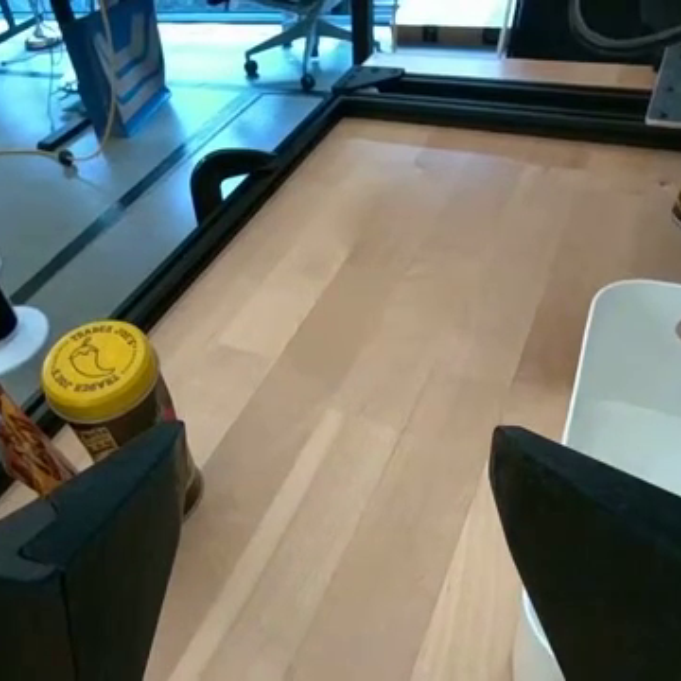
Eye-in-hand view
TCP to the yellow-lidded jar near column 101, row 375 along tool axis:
13.9 cm
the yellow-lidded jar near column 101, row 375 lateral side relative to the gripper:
Left
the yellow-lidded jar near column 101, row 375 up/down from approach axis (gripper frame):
Down 4.3 cm
